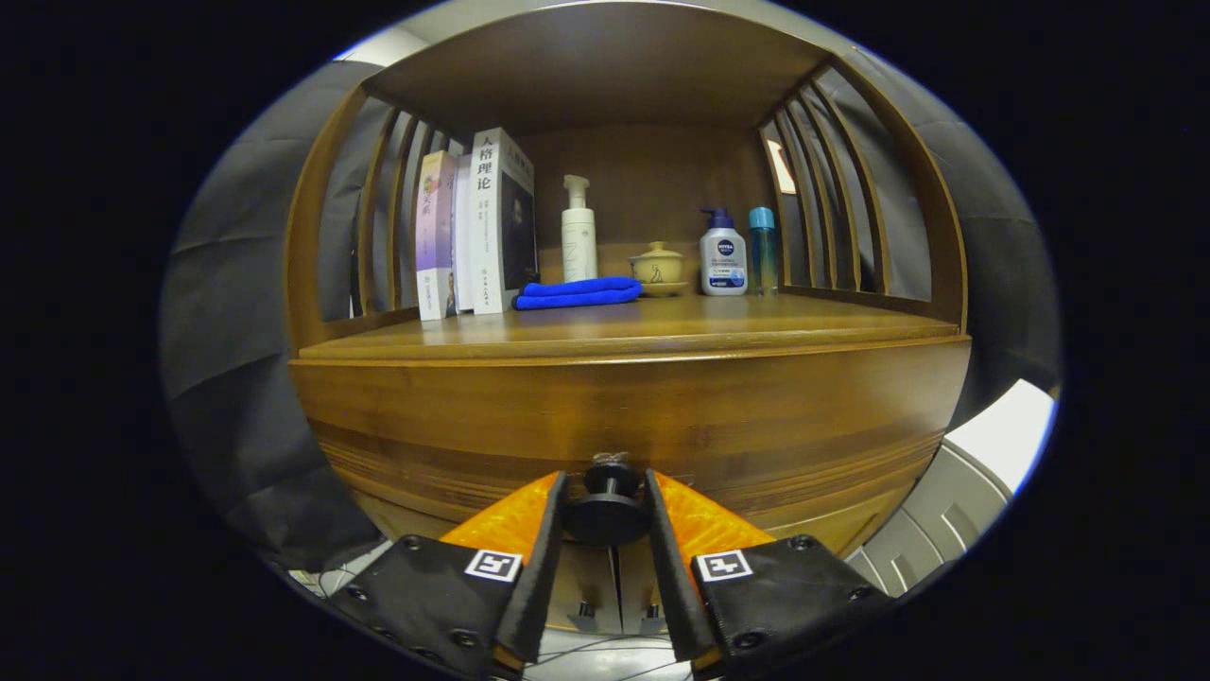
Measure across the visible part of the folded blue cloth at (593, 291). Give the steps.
True size: about 13.5 cm
Edges: (515, 298), (641, 288)
Apparent size = sqrt((641 - 515)^2 + (298 - 288)^2) = 126 px
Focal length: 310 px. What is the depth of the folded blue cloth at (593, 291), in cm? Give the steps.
Depth = focal length * true size / apparent size = 310 * 13.5 / 126 = 33.2 cm
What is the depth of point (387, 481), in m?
0.173
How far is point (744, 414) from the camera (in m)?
0.138
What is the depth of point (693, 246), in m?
0.458
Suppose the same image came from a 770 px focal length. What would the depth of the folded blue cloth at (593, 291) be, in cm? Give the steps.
Depth = focal length * true size / apparent size = 770 * 13.5 / 126 = 82.5 cm
